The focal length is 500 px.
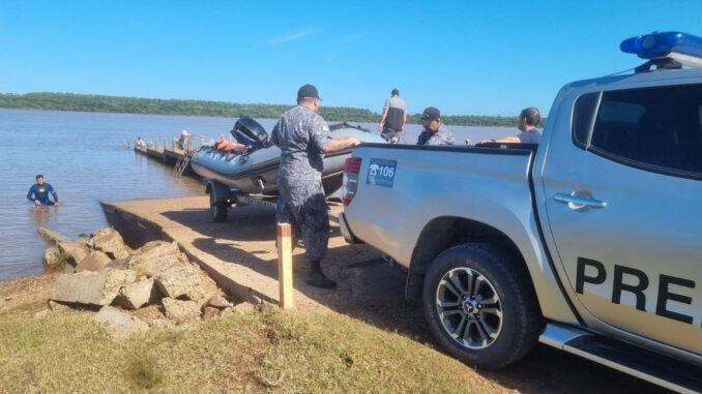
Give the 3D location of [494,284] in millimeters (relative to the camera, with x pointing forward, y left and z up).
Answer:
(3170, -901, -553)

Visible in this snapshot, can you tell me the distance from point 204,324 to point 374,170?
6.09 ft

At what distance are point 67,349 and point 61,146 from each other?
124 feet

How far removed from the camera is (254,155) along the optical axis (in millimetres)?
7547

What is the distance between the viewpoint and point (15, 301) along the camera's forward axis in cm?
653

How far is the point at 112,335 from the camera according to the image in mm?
4086

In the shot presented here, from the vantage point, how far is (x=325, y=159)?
22.5 ft

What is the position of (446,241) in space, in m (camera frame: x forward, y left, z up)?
(3.79, -0.72, -0.33)

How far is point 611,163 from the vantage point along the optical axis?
270cm

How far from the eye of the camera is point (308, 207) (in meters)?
5.10

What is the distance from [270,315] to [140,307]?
236 centimetres

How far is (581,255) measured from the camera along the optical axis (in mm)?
2730

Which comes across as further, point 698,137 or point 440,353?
point 440,353

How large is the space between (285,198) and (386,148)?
1523 mm

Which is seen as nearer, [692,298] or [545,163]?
[692,298]

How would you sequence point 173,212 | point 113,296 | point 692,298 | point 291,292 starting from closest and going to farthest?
point 692,298
point 291,292
point 113,296
point 173,212

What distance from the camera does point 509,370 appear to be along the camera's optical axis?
11.2 ft

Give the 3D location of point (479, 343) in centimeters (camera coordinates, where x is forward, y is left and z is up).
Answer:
(332, -85, -97)

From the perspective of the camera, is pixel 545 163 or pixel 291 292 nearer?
pixel 545 163

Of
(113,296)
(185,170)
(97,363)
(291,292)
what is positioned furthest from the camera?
(185,170)

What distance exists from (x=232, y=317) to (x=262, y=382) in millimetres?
1026

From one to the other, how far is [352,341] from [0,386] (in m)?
2.34

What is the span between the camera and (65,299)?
5629 millimetres
